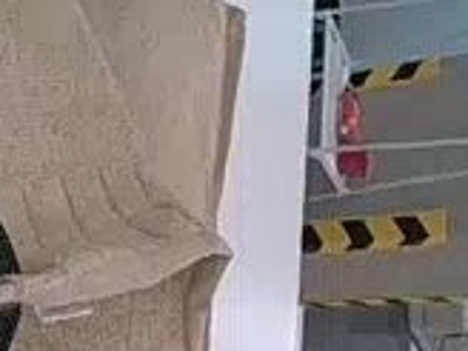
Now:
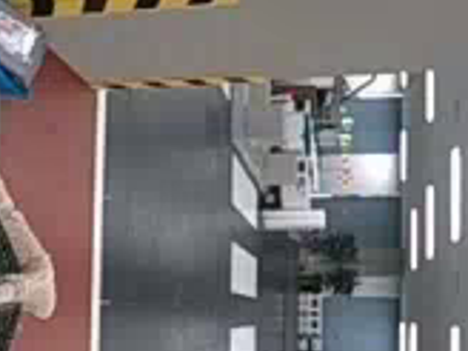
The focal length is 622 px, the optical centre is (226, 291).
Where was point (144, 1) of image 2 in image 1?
[356, 244]
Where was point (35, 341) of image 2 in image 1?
out of view
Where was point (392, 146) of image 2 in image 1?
out of view
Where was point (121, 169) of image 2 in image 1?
out of view
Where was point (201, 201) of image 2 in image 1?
out of view
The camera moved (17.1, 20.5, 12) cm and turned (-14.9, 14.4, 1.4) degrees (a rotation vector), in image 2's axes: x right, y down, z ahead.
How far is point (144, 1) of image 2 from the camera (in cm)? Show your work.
Match in image 1: (356, 244)
Lens distortion: small
With the camera's turn undone = (356, 244) rotated by (14.9, -14.4, -1.4) degrees = (196, 75)
Parallax in y = 75 - 1 = 74 px
Pixels from centre = 75 - 291 = -216 px
Depth = (focal length · move down - pixels from centre · move ahead) / parallax = (622 · 20.5 - (-216) · 12) / 74 = (12751 - (-2592)) / 74 = 15343 / 74 = 207.3 cm
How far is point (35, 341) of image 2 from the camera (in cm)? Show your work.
Match in image 1: out of view, so can't triangulate
Estimated depth ≈ 242.4 cm
